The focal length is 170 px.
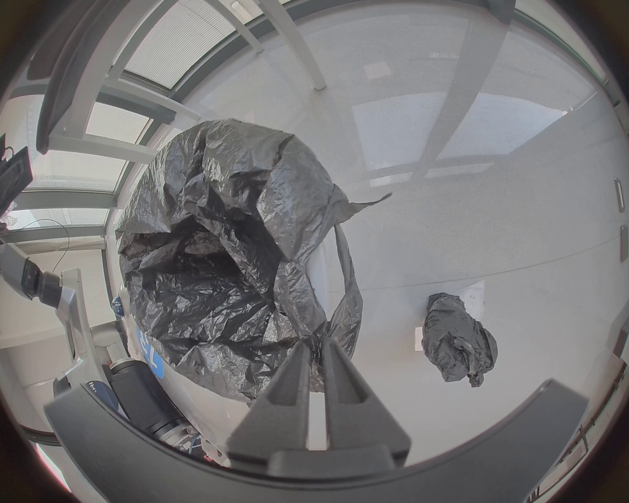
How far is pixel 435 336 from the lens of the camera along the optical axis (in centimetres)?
14.7

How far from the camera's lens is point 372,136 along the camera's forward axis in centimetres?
26.5

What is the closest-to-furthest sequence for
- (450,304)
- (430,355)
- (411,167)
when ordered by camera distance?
(430,355)
(450,304)
(411,167)

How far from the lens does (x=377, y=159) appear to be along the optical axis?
27.0 centimetres

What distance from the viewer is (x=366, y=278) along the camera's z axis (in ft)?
0.990

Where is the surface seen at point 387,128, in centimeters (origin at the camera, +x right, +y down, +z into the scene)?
(13.5, -22.4, 25.1)

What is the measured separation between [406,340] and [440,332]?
0.159 metres

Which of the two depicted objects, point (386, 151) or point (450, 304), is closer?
point (450, 304)

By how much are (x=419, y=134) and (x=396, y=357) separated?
420mm

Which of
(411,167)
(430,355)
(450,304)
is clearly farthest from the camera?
(411,167)

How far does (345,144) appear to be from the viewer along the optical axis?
0.287 meters

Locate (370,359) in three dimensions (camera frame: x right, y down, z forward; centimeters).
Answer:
(11.7, 22.5, 30.7)

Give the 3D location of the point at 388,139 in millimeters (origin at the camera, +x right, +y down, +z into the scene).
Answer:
(134, -201, 255)

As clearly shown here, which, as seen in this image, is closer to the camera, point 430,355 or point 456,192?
point 430,355

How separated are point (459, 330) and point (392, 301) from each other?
151mm

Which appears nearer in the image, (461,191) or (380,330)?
(461,191)

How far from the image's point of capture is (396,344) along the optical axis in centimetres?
28.3

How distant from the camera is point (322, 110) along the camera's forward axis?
0.292m

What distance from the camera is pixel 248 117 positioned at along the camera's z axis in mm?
363

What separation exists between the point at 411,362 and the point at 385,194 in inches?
12.93

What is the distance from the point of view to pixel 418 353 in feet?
0.865

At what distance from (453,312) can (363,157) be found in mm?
285

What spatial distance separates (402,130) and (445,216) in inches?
6.65
